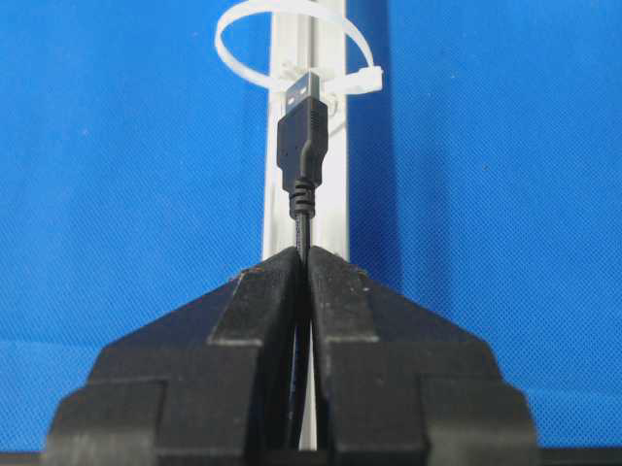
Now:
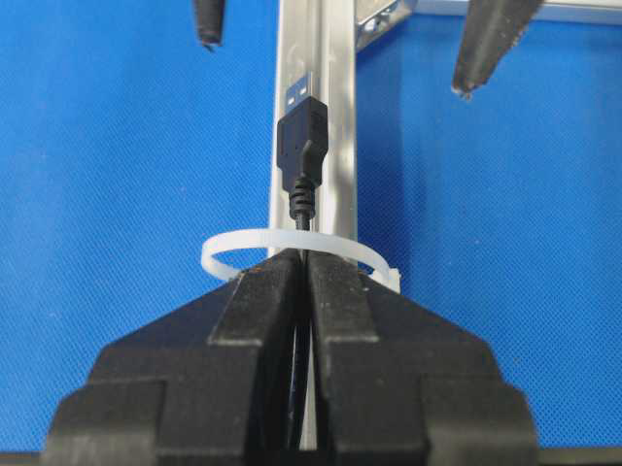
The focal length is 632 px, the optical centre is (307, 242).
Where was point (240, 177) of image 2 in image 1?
[246, 25]
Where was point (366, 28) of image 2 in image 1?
out of view
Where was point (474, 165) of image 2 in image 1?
[450, 15]
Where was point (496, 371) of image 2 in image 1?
on the gripper
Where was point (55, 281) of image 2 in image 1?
[88, 107]
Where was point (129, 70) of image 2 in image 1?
out of view
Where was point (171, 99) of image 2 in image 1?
out of view
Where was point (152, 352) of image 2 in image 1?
on the gripper
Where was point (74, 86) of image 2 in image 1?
out of view
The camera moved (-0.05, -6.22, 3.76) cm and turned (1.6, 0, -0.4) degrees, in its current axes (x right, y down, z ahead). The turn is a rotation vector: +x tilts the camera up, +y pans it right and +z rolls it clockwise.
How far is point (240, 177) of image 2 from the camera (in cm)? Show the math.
Same point in image 1: (246, 25)
Lens distortion: small
With the camera's turn undone = (246, 25) rotated by (-1.6, 0, 0.4) degrees = (248, 44)
Disparity in y = 44 - 177 = -133 px
Pixels from centre = 44 - 242 = -198 px
Depth = (focal length * move down - pixels from centre * move ahead) / disparity = (632 * (-6.22) - (-198) * 3.76) / (-133) = (-3931.04 - (-744.48)) / (-133) = -3186.56 / (-133) = 24.0 cm
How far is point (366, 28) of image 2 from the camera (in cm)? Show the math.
Same point in image 1: out of view, so can't triangulate
Depth ≈ 24.6 cm
